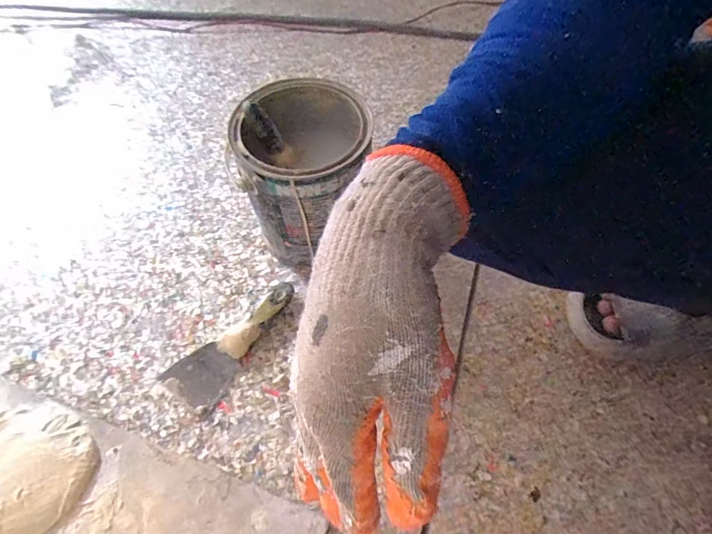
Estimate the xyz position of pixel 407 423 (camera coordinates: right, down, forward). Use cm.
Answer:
(2.2, 6.6, 17.9)

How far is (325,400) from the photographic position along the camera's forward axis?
185 millimetres

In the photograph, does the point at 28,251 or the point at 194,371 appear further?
the point at 28,251

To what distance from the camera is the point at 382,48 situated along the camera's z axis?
34.53 inches

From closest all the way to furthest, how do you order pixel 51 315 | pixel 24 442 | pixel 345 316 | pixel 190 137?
pixel 345 316 → pixel 24 442 → pixel 51 315 → pixel 190 137

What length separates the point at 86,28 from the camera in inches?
36.35

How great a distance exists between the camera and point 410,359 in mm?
178

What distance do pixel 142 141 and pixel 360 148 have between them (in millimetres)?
482

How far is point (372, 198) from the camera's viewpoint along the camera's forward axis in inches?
7.40

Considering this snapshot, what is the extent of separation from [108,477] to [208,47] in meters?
0.805

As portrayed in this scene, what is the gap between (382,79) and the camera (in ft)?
2.721

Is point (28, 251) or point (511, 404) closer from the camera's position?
point (511, 404)

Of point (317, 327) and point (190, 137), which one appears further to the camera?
point (190, 137)

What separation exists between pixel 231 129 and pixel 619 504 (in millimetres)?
587

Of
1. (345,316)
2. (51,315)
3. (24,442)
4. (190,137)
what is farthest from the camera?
(190,137)

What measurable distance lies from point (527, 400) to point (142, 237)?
58.1 centimetres

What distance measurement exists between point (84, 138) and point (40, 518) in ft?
1.977

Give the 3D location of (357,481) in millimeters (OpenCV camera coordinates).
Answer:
(1, 101, 200)

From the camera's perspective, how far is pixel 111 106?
0.792m

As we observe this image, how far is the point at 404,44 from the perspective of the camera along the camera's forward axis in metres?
0.886

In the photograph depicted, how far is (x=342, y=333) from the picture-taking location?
0.588 ft

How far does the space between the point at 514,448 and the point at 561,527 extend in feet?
0.272

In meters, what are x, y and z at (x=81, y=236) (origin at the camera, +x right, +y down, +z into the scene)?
(-0.411, -0.046, 0.637)
